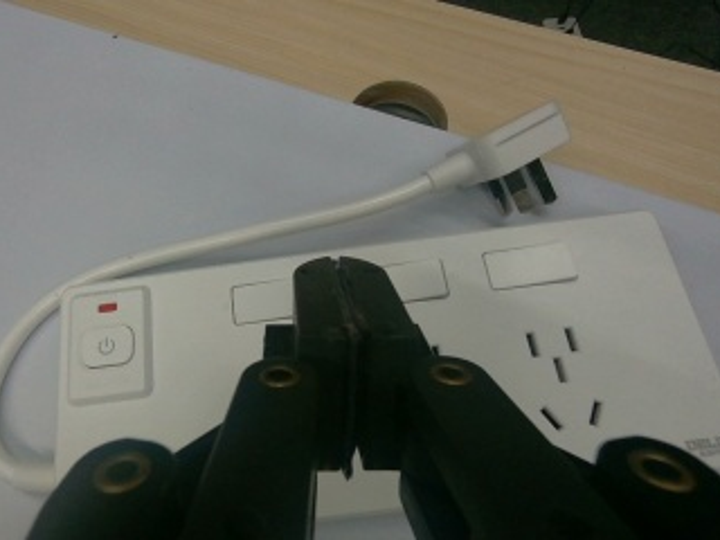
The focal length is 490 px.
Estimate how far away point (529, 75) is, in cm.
25.1
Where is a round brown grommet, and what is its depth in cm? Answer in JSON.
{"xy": [401, 100], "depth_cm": 25.0}
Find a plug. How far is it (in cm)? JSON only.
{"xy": [511, 158], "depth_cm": 17.3}
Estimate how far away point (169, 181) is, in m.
0.22
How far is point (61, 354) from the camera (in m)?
0.17
